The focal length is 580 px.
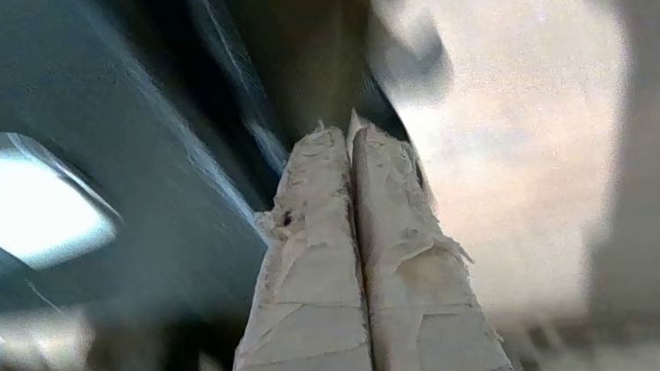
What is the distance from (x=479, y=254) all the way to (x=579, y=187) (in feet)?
0.349

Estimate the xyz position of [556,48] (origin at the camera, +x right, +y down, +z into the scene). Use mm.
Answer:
(113, -69, 295)

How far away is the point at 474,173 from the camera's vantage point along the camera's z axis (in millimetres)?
381

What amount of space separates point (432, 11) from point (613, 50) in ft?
0.321

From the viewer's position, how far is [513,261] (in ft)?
1.573

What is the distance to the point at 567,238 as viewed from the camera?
0.448 metres

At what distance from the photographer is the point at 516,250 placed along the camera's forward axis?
1.526 feet

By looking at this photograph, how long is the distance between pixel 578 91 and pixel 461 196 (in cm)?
11.1

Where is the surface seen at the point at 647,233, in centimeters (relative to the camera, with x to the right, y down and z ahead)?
(23.5, 3.6, 44.0)

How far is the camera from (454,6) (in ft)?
0.895

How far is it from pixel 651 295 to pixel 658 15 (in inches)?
13.20

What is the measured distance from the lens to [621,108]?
0.331 metres

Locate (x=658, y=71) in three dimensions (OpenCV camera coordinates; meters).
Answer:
(0.171, -0.059, 0.308)

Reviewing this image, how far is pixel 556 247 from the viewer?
459mm

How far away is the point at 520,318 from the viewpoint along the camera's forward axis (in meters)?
0.575

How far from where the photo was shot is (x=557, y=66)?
0.305 meters
